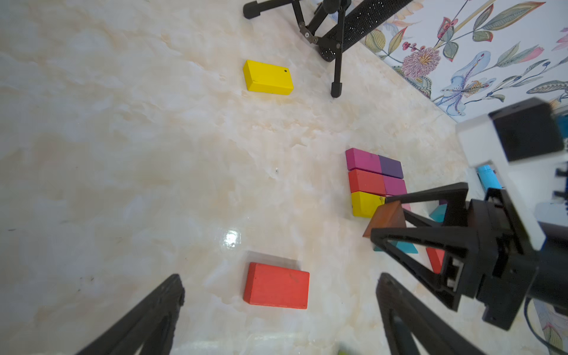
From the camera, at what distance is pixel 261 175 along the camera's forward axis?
0.22 meters

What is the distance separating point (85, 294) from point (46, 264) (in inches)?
1.11

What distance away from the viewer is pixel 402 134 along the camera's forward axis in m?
0.41

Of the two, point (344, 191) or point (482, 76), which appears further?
point (482, 76)

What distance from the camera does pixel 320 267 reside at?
22.2 cm

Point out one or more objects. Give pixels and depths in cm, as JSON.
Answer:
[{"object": "loose red brick", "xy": [276, 285], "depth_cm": 17.7}]

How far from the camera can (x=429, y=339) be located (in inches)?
2.50

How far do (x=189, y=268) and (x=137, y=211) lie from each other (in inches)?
2.26

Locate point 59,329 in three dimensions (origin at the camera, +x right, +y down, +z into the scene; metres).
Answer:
(-0.132, 0.087, 0.118)

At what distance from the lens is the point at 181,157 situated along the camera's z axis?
179 mm

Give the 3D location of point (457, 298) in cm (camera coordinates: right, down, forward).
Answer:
(13.1, 8.8, 14.8)

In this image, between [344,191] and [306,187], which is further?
[344,191]

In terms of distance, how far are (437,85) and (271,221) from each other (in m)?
0.64

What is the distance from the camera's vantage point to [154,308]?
7.5 centimetres

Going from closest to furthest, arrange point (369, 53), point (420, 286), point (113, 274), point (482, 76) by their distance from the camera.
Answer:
point (113, 274) < point (420, 286) < point (369, 53) < point (482, 76)

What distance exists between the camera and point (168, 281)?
0.283ft

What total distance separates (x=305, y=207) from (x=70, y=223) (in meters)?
0.20

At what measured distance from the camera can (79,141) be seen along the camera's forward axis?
0.481 ft
